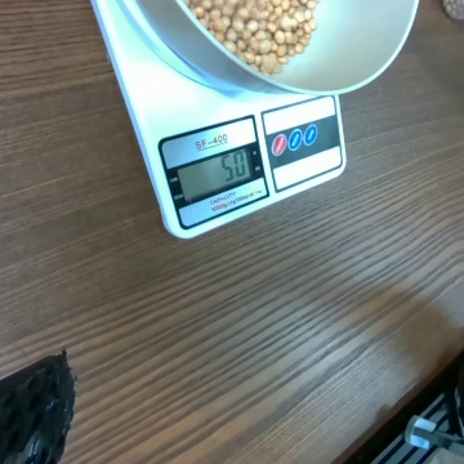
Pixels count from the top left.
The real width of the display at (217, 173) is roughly 20 mm.
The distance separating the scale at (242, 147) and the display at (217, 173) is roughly 24 mm.
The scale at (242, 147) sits 266 mm from the camera.
